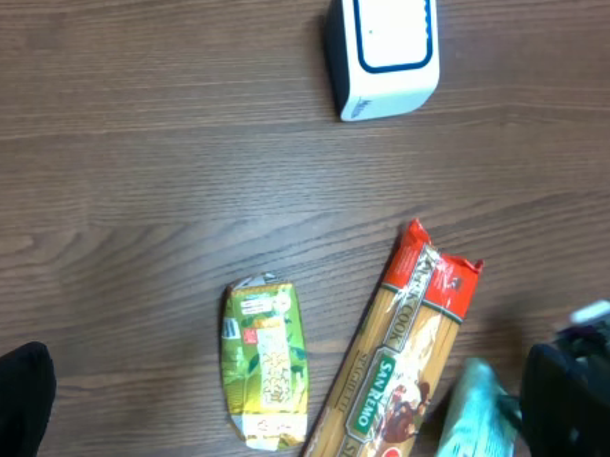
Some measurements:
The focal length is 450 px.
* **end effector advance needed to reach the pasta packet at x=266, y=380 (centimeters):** 20
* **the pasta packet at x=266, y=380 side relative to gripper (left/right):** left
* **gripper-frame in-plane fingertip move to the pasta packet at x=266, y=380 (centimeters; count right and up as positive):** [-1, -22]
